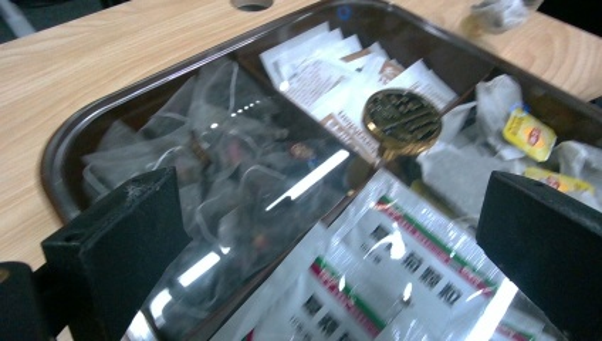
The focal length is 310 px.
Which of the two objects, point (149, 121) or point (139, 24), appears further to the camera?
point (139, 24)

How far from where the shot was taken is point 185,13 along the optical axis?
13.06 inches

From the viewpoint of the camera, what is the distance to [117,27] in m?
0.312

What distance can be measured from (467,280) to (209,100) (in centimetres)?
15.9

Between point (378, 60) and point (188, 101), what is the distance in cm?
14.6

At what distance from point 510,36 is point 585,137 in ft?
0.653

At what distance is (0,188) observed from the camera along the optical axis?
0.665 ft

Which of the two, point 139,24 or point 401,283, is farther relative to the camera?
point 139,24

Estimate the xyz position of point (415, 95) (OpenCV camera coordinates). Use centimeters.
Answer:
(5.0, -3.3, 13.4)

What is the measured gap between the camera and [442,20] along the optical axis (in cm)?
34.6

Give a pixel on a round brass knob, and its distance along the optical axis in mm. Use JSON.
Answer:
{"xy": [401, 121], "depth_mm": 126}

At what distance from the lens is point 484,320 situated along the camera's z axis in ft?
0.381

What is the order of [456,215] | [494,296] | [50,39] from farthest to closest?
1. [50,39]
2. [456,215]
3. [494,296]

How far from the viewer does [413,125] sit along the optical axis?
124 millimetres

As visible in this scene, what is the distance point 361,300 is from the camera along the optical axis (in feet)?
0.390

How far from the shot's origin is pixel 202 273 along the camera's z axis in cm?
13.3

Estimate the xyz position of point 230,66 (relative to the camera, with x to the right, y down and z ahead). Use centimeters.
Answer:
(-4.5, -6.7, 19.8)

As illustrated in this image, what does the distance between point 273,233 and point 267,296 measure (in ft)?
0.087
